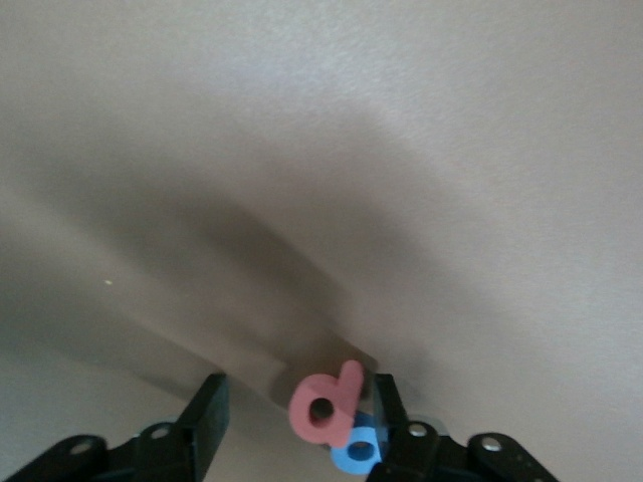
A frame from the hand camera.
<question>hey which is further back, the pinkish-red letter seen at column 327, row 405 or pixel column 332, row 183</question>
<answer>That's the pinkish-red letter seen at column 327, row 405.</answer>
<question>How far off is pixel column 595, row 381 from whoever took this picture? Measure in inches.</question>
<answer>Depth: 6.3 inches.</answer>
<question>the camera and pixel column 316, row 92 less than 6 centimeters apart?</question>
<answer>no</answer>
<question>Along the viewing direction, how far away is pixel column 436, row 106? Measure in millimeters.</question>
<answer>It's 125 millimeters away.</answer>
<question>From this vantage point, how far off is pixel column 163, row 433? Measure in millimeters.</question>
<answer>Approximately 111 millimeters.</answer>
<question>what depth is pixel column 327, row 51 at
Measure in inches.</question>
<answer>4.7 inches from the camera.</answer>
